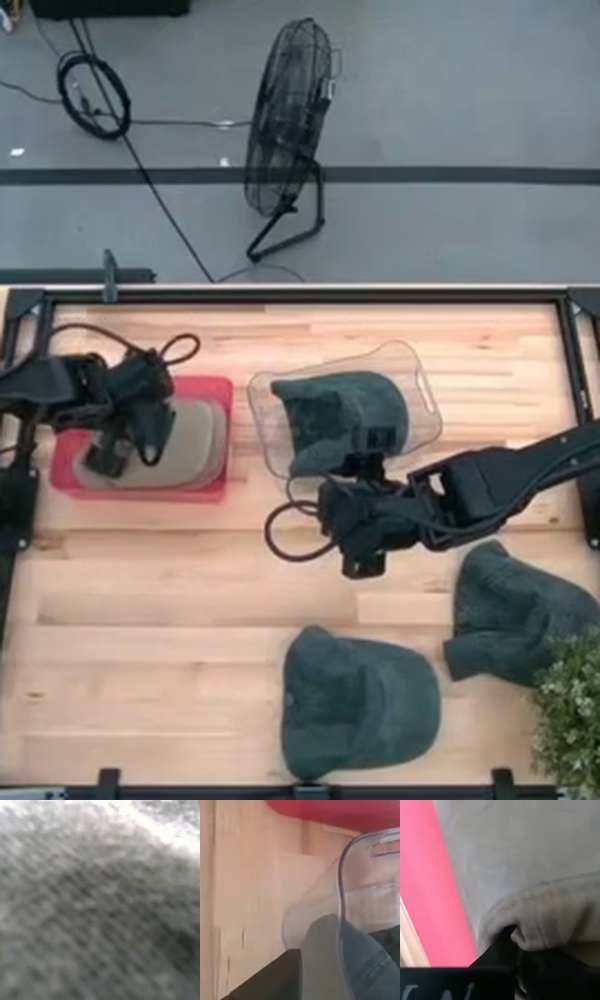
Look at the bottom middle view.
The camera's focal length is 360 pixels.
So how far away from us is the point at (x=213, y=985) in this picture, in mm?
About 248 millimetres.
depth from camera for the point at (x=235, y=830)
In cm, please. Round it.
Maybe 29 centimetres.
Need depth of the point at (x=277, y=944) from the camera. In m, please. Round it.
Approximately 0.27 metres.
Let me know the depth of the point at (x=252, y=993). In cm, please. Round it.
The camera is 7 centimetres from the point at (x=252, y=993).
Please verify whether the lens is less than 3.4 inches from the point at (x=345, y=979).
No
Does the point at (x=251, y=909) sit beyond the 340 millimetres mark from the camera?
No
